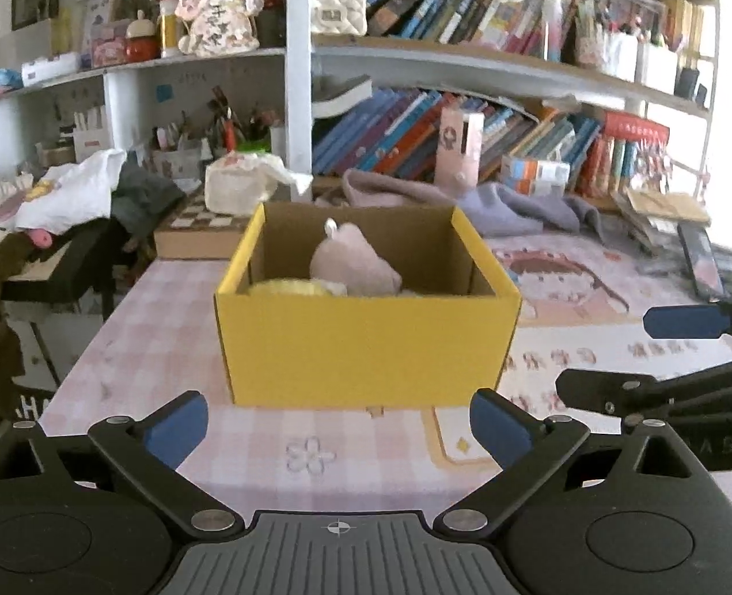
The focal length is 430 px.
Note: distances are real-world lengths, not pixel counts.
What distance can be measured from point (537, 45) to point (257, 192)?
0.622 meters

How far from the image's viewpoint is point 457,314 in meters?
0.323

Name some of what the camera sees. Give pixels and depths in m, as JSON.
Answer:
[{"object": "table", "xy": [155, 348], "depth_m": 0.421}]

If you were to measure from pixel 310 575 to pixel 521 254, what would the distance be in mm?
690

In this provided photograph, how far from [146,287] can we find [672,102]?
1.078 m

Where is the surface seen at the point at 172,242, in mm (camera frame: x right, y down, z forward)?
(-282, -80, 580)

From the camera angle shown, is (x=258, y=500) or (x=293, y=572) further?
(x=258, y=500)

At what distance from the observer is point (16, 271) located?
52.0 cm

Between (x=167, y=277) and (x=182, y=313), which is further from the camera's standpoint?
(x=167, y=277)

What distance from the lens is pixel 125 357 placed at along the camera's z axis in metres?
0.404

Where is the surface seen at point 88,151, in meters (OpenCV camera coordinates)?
(-0.626, -0.331, 0.787)

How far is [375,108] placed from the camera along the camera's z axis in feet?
2.570

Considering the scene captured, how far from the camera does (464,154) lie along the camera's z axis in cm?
74.2

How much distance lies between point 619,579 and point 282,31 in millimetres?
866

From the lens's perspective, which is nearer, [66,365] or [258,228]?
[258,228]

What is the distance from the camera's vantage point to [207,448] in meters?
0.320

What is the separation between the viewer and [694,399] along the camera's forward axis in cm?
10.5

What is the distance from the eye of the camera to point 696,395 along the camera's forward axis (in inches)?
4.24
